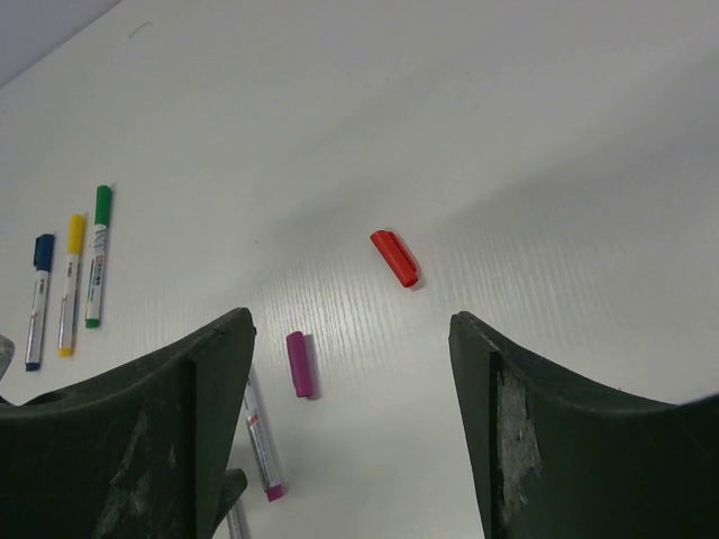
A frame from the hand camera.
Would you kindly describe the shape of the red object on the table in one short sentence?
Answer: It is a short, narrow cylinder.
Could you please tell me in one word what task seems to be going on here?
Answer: Capping
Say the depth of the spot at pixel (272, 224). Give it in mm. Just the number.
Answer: 337
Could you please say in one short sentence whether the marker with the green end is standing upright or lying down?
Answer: It is lying down on the table.
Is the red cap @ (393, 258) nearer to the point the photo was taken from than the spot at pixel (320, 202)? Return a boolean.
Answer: True
